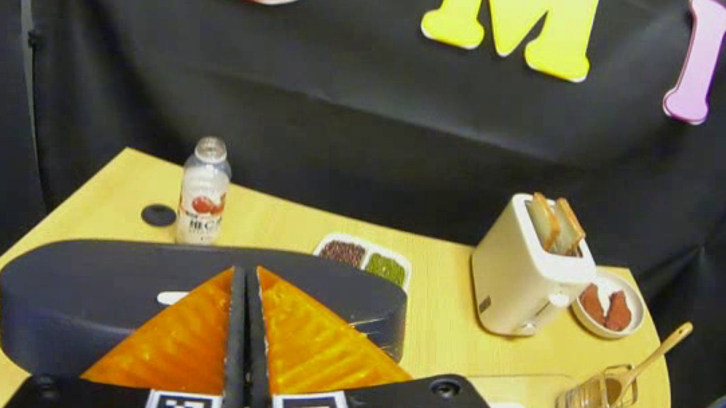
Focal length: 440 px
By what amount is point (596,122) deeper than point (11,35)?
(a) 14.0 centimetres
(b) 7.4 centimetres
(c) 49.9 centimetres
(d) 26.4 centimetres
d

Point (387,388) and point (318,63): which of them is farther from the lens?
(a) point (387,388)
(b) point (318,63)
b

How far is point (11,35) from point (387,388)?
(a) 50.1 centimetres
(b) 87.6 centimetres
b

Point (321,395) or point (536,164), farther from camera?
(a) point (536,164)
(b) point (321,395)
a

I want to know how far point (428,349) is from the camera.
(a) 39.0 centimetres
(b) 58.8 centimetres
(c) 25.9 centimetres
b

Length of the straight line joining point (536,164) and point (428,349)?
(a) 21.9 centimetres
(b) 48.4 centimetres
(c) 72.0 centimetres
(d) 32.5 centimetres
b

